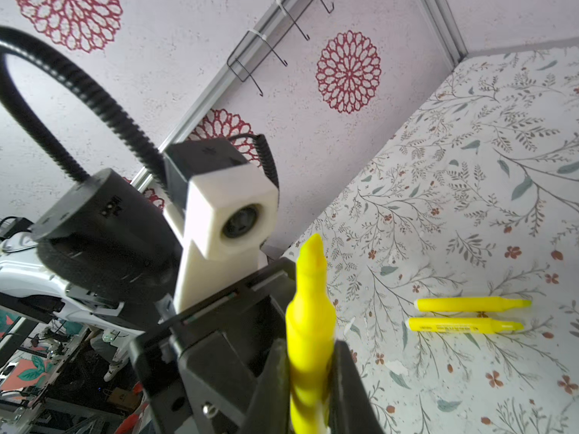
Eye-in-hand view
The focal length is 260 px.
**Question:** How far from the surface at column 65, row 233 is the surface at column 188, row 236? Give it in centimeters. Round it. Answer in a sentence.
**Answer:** It comes to 8 cm.

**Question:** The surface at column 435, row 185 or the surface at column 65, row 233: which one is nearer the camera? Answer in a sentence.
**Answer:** The surface at column 65, row 233 is in front.

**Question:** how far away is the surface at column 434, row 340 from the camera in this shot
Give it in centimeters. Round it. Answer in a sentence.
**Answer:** That's 30 cm.

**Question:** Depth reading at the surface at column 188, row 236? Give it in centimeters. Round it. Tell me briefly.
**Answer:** 11 cm from the camera.

